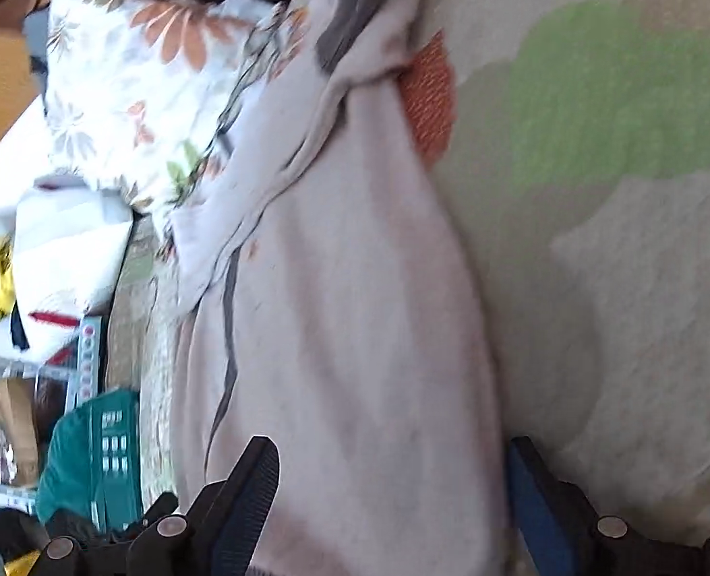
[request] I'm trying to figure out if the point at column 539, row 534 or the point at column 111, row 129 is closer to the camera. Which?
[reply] the point at column 539, row 534
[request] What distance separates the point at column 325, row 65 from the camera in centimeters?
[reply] 21.7 cm
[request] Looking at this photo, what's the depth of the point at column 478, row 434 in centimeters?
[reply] 11.4 cm
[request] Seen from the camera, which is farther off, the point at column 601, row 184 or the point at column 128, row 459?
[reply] the point at column 128, row 459
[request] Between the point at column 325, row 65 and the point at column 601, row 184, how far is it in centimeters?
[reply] 17.8 cm
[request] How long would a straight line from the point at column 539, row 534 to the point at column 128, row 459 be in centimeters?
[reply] 76.4 cm
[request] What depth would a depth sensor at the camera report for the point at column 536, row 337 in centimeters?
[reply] 10.7 cm
